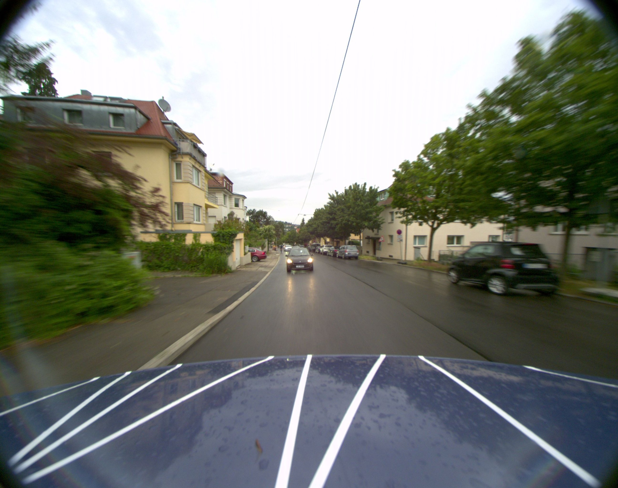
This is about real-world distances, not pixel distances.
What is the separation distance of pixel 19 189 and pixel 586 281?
59.2 ft

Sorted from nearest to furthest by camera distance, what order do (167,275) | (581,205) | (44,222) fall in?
(44,222) → (581,205) → (167,275)

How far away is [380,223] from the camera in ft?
82.6

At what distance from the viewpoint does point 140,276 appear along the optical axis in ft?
16.4

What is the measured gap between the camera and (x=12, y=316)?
128 inches

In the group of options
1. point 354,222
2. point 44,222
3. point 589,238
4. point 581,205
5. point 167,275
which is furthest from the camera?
point 354,222

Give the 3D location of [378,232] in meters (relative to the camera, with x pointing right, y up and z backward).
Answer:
(9.80, 1.96, -31.34)

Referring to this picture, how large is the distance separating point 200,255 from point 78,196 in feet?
30.0

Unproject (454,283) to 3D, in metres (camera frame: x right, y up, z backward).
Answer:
(5.36, -1.39, -8.04)

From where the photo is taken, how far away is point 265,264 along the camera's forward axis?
1947cm

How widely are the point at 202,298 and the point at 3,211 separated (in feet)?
14.2

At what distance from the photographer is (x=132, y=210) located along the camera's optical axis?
6548 mm

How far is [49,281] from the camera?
12.7 feet

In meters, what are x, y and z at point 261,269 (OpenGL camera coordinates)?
(-3.45, -1.65, -15.42)

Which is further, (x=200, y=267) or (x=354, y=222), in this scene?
(x=354, y=222)

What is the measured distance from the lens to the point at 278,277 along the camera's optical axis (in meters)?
11.9

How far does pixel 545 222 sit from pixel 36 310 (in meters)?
13.2

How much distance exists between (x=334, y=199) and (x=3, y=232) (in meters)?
32.2

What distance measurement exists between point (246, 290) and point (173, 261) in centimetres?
737

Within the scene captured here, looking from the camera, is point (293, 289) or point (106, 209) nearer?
point (106, 209)

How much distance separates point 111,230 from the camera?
543cm

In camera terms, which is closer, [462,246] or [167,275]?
[167,275]

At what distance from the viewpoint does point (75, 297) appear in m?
4.13
